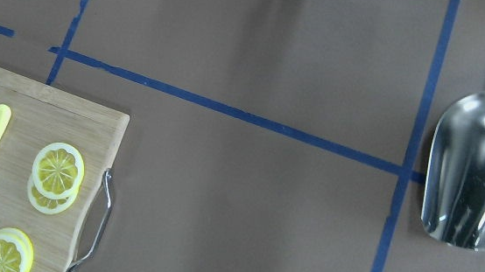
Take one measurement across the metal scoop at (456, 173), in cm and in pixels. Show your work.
Actual size ≈ 13.1 cm
Endpoints: (456, 102), (456, 245)
Size in the image = 245 - 102 = 143 px
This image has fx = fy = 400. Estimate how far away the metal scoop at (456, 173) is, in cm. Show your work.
Distance = focal length * actual size / size in the image = 400 * 13.1 / 143 = 36.6 cm
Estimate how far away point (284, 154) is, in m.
0.422
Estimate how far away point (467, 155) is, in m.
0.367
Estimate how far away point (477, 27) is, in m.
0.419
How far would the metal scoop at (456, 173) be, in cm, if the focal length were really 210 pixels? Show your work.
Distance = focal length * actual size / size in the image = 210 * 13.1 / 143 = 19.2 cm
